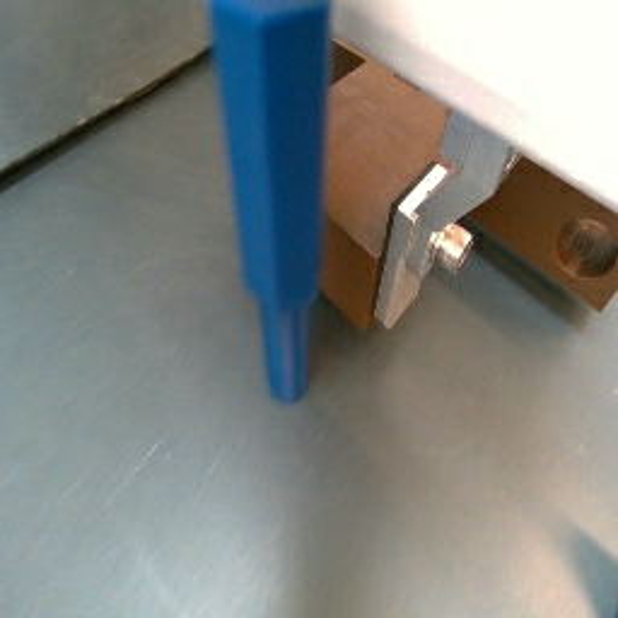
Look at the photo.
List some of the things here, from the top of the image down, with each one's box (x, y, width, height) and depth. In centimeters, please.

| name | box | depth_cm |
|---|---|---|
| brown metal block | [321, 60, 126, 271] | 15.2 |
| silver metal bracket | [374, 111, 145, 217] | 11.0 |
| brown metal block | [466, 159, 152, 152] | 15.6 |
| metal screw | [432, 225, 41, 48] | 10.8 |

